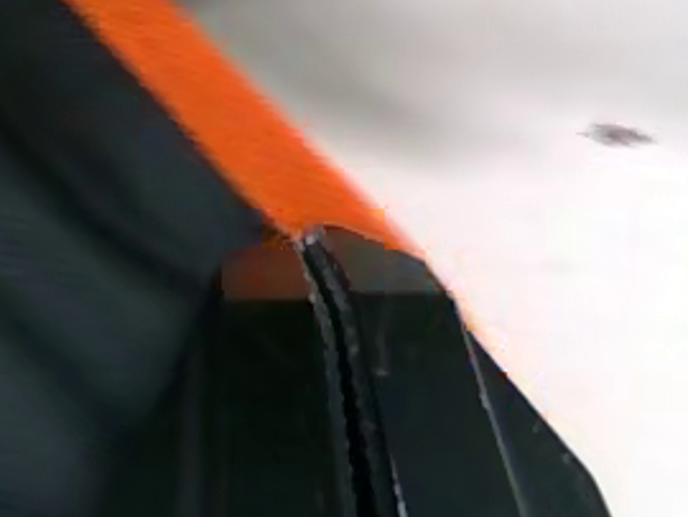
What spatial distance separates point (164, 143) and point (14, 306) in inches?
1.01

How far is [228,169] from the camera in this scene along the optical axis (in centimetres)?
10.6

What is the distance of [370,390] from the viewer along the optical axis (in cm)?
6.8

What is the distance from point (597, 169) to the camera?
0.125 metres

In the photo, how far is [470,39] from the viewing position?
0.443ft

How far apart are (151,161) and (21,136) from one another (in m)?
0.015

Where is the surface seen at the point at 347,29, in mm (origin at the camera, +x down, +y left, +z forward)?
(-31, 0, 135)

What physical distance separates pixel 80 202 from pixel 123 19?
2.5 centimetres

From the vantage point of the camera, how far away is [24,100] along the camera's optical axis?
0.108 m

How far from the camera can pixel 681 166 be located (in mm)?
126

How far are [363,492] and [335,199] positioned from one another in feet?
0.151

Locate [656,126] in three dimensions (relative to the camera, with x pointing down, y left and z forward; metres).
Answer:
(-0.017, -0.038, 0.129)

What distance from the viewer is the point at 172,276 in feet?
0.323

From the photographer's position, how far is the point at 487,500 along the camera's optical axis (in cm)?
6.3

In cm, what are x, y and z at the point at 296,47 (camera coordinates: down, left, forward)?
(-2.8, 0.6, 13.4)

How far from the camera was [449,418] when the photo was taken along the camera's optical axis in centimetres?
6.7

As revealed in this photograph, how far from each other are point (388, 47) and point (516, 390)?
0.072 metres
